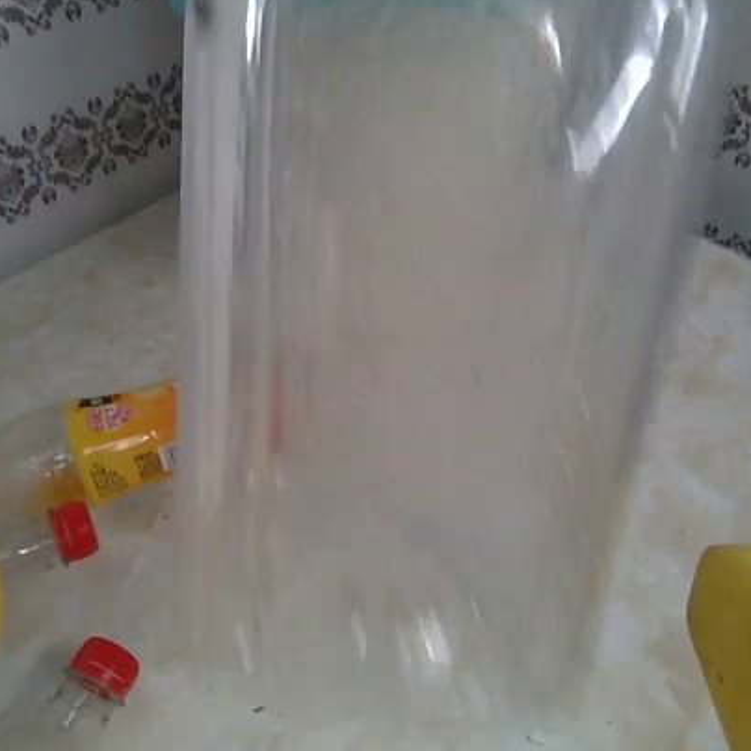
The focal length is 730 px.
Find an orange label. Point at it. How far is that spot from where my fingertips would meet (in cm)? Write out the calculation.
Where the fingertips would meet: pixel (345, 577), depth ≈ 9.4 cm
Orange label: pixel (121, 435), depth ≈ 40.2 cm
Ahead = object depth - fingertip depth = 40.2 - 9.4 = 30.8 cm
Right of the fingertips ≈ -12.0 cm
Down from the fingertips ≈ 3.4 cm
Total distance = √(ahead² + right² + down²) = √(30.8² + (-12.0)² + 3.4²) = 33.2 cm
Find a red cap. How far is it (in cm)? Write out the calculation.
Position in the image: (101, 662)
Edge pixels: (81, 649), (132, 683)
Size in the image = √((132 - 81)² + (683 - 649)²) = 61 px
Real size ≈ 2.8 cm
Depth = focal length × real size / size in the image = 730 × 2.8 / 61 = 33.5 cm
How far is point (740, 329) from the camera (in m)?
0.55
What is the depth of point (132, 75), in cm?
60.2
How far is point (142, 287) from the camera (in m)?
0.58
